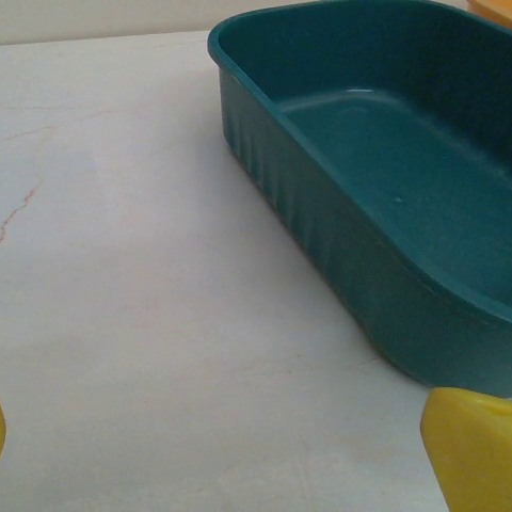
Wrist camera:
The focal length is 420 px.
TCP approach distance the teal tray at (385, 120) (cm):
22.7
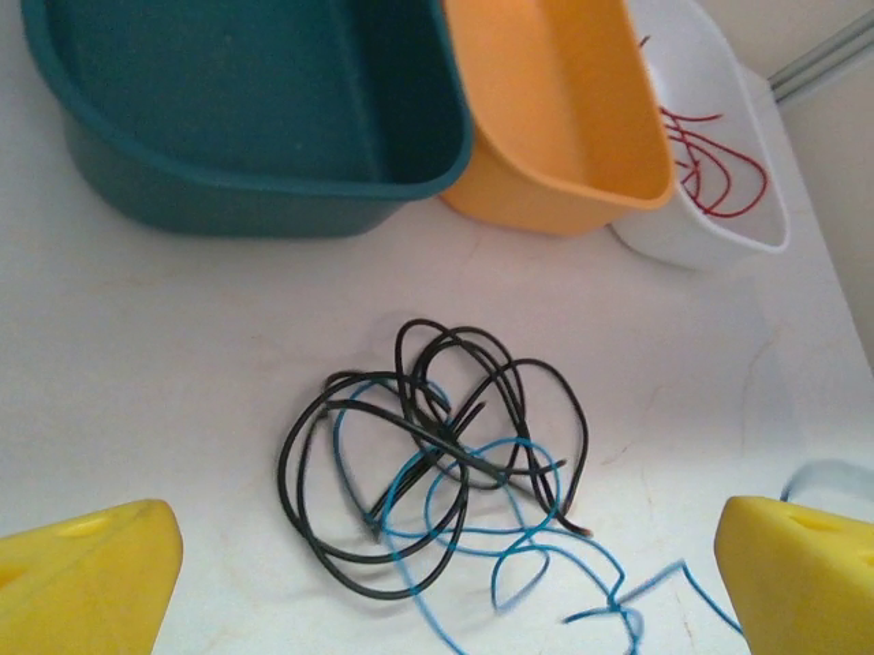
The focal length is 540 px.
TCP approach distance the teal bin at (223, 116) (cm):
19.6
